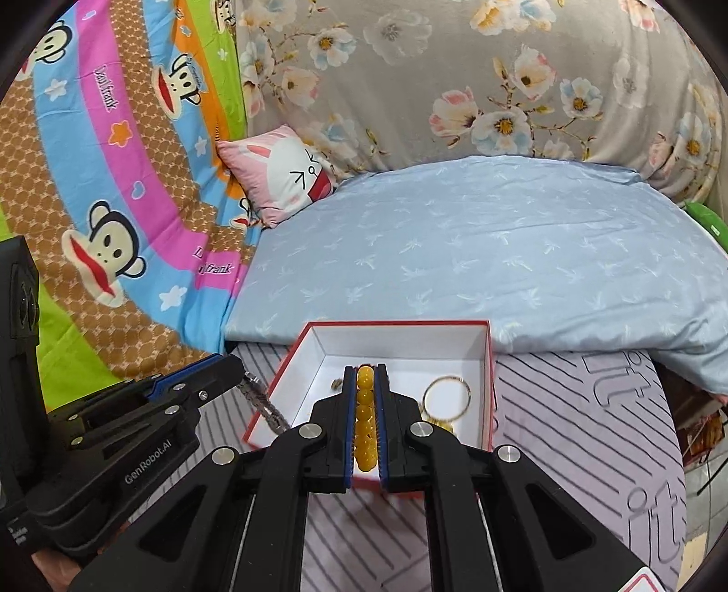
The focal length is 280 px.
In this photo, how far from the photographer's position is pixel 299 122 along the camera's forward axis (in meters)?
0.897

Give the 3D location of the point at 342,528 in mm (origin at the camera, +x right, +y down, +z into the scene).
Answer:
(-22, 210, 207)

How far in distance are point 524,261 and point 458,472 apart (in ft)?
1.409

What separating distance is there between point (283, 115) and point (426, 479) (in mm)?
1192

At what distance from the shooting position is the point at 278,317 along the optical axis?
443 mm

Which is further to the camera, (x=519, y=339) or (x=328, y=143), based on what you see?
(x=328, y=143)

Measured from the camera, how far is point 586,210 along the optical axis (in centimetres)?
49.9

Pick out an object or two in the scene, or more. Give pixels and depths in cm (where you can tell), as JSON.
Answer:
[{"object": "striped bed sheet", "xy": [591, 433], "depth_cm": 19.9}, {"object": "yellow bead bracelet", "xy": [365, 419]}]

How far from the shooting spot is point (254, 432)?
255 mm

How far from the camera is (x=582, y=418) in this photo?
0.217 m

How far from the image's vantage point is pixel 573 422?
8.62 inches

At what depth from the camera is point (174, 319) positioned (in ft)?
1.441

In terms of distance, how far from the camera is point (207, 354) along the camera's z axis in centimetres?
43.7

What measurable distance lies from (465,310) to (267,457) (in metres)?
0.329

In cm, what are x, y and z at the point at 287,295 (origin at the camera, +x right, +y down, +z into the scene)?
(-13.9, -2.0, 48.8)

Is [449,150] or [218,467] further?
[449,150]

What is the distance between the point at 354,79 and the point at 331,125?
204mm
